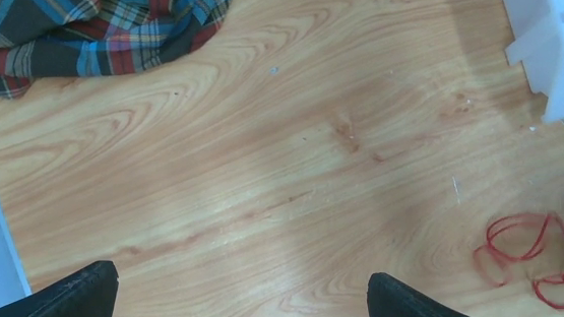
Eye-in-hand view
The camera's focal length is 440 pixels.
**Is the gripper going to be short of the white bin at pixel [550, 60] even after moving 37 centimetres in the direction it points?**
no

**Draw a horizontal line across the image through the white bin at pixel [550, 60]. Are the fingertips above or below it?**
The fingertips appear below the white bin at pixel [550, 60] in the image.

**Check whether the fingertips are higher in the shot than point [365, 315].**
Yes.

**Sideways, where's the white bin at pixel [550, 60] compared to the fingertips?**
Roughly 19.6 centimetres right for the white bin at pixel [550, 60].

